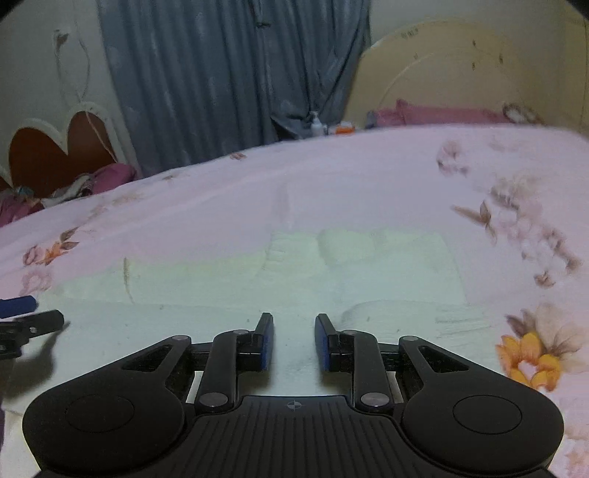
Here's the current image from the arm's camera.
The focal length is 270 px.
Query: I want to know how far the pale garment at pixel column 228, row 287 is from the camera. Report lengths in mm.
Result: 201 mm from the camera.
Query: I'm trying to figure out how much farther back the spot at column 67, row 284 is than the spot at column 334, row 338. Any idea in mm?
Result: It's 123 mm deeper.
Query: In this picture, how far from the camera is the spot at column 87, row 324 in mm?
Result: Around 183 mm.
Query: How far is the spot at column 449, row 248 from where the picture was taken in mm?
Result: Close to 206 mm.
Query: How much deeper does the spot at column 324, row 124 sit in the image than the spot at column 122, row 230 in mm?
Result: About 985 mm.
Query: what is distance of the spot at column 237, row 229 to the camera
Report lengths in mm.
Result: The camera is 253 mm from the spot at column 237, row 229.
